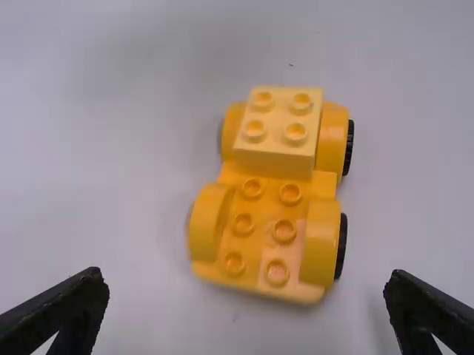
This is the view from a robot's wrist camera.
Input: How far off is the yellow wheeled chassis seen at column 259, row 214 from the fingertips in each gripper direction? No need to be exact.
Output: right 6mm, then up 8mm, then forward 30mm
Input: Quick check: fingertips to the pale yellow four-stud block seen at column 275, row 120, along the approach axis, how far? No need to be exact.
Output: approx. 49mm
Input: Shift needed to aim at the pale yellow four-stud block seen at column 275, row 120, excluding any forward motion? No need to be exact.
Output: right 13mm, then up 42mm
